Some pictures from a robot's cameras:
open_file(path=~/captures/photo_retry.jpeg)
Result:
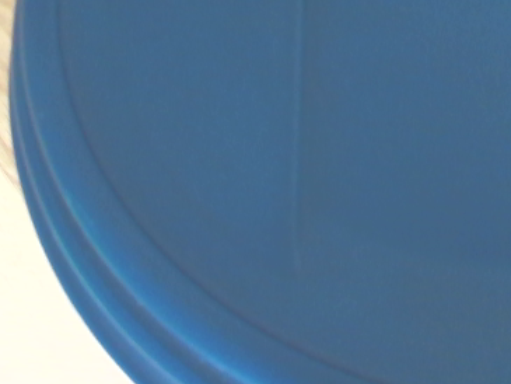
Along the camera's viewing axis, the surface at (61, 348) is forty-two centimetres out.
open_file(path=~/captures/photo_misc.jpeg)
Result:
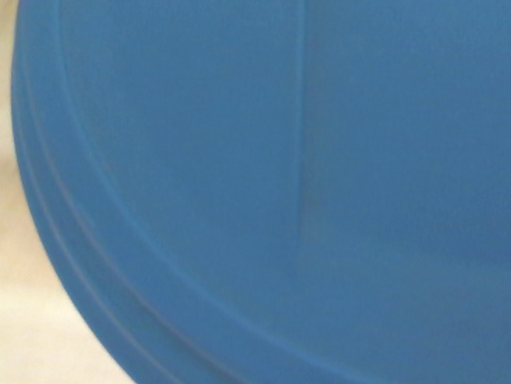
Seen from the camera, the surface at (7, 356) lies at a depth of thirty-four centimetres.
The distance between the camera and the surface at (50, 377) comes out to thirty-four centimetres.
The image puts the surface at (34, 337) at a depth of thirty-four centimetres.
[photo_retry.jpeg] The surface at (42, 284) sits forty centimetres from the camera.
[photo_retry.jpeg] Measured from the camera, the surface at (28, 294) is forty-one centimetres away.
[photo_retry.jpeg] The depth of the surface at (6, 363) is forty-two centimetres.
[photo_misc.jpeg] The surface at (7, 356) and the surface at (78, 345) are three centimetres apart.
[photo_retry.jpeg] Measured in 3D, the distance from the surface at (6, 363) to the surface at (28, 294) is four centimetres.
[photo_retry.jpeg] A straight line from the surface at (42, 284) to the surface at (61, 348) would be four centimetres long.
